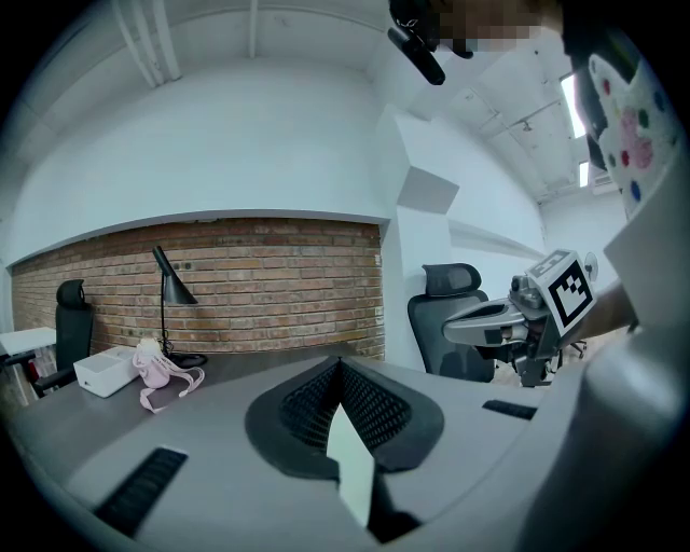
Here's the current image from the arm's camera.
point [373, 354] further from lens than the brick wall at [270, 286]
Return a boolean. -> True
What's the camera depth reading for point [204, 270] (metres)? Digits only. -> 0.677
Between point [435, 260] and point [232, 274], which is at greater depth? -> point [435, 260]
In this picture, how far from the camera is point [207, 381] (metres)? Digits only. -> 0.423
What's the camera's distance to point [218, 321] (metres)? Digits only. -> 0.683
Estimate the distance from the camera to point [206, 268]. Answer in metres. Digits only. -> 0.680
